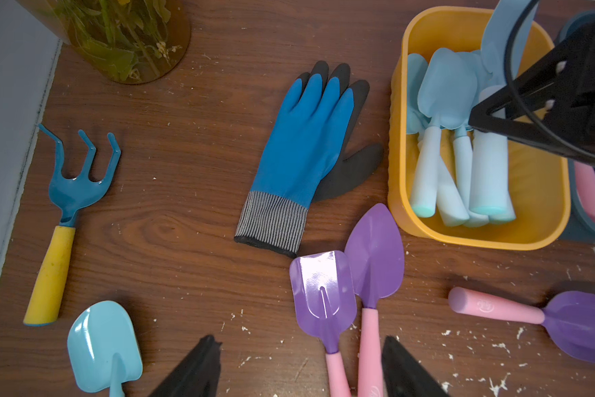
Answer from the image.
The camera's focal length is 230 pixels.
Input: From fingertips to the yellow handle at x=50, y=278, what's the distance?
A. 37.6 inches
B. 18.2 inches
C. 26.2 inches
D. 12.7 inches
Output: D.
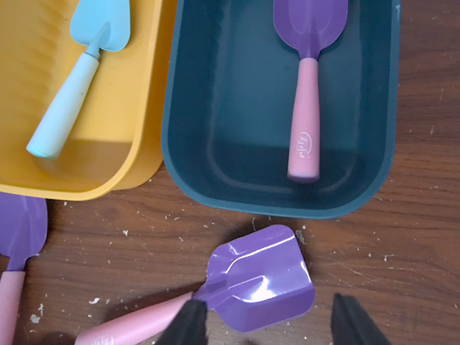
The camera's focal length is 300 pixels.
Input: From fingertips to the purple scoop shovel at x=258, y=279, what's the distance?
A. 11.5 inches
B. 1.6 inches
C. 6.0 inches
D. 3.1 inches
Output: C.
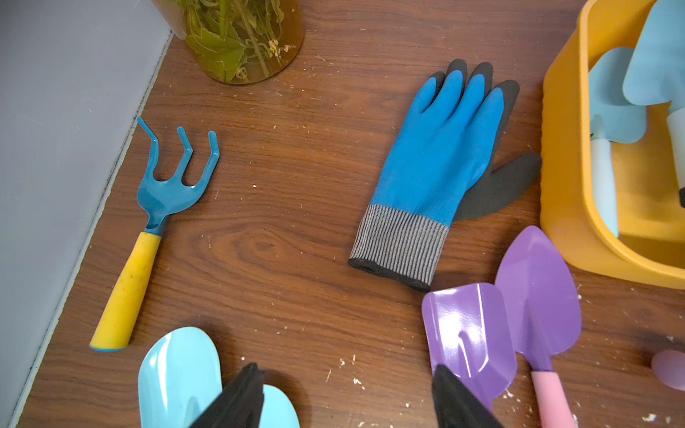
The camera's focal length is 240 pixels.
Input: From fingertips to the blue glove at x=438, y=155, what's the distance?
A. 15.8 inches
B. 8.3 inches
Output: B.
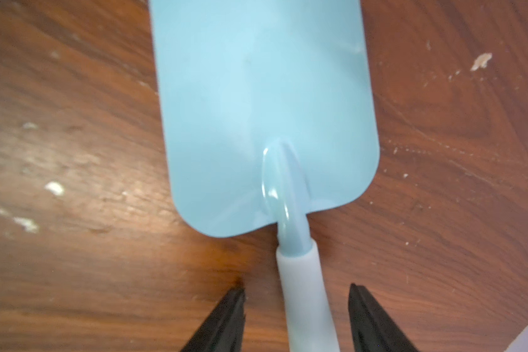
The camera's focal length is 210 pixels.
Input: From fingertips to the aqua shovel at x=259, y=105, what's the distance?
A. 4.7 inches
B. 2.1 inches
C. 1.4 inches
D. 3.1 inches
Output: D.
